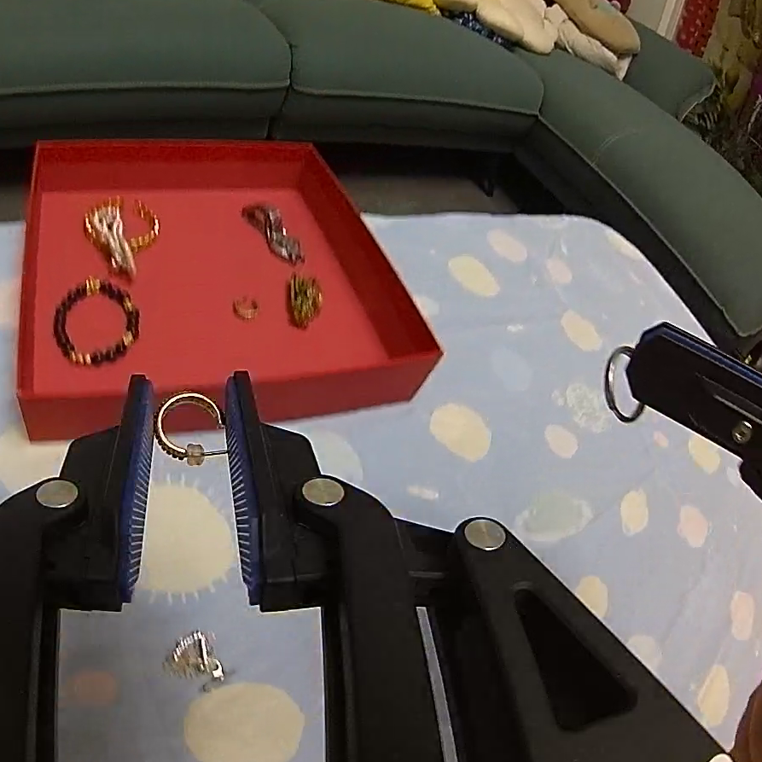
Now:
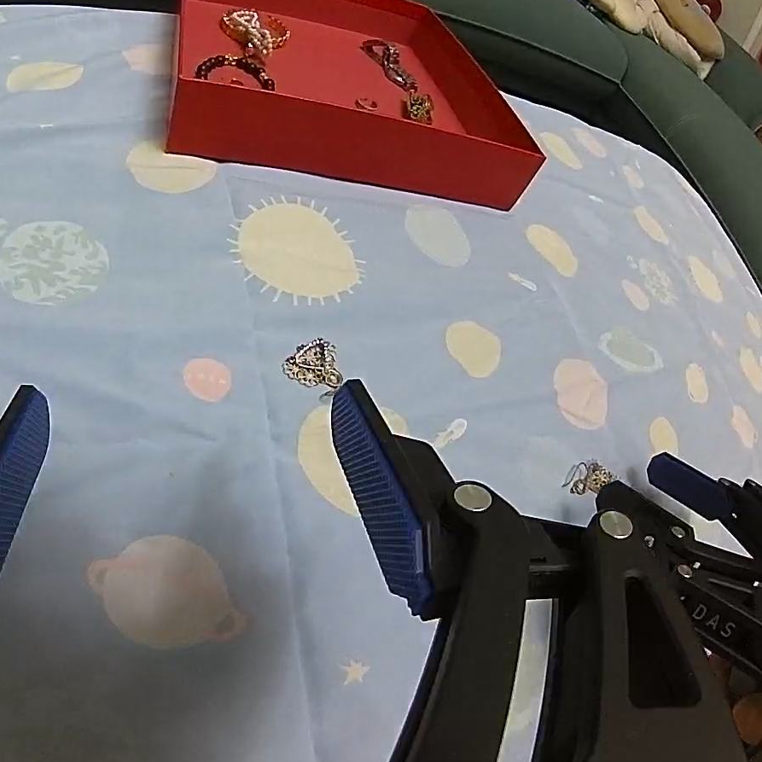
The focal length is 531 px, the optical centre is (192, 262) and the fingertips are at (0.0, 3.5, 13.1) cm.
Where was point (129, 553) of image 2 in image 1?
out of view
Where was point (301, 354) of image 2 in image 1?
[179, 650]
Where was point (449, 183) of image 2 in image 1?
[338, 399]
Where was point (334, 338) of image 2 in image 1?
[210, 629]
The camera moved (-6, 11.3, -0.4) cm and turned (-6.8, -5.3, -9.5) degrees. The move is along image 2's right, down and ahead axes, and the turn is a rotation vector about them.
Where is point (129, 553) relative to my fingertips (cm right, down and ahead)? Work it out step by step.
Same point in image 1: out of view, so can't triangulate
Estimated depth ≈ 15.8 cm
Right of the camera ≈ -2.1 cm
Down from the camera ≈ 9.7 cm
Offset = (right, down, depth) − fingertips = (-2.1, 9.7, 15.8) − (0.0, 3.5, 13.1) = (-2.1, 6.2, 2.7) cm
Would closing now pinch that exact spot? no
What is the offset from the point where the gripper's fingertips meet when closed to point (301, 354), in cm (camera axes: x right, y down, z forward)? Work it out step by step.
Same point in image 1: (179, 650)
Lens distortion: too large to triangulate
Estimated depth ≈ 22.0 cm
Right of the camera = (x − centre x) × depth ÷ focal length = (301 − 192) × 22.0 ÷ 531 = 4.5 cm
Down from the camera = (y − centre y) × depth ÷ focal length = (354 − 262) × 22.0 ÷ 531 = 3.8 cm
Offset = (right, down, depth) − fingertips = (4.5, 3.8, 22.0) − (0.0, 3.5, 13.1) = (4.5, 0.3, 8.9) cm
Would closing now pinch that exact spot? no
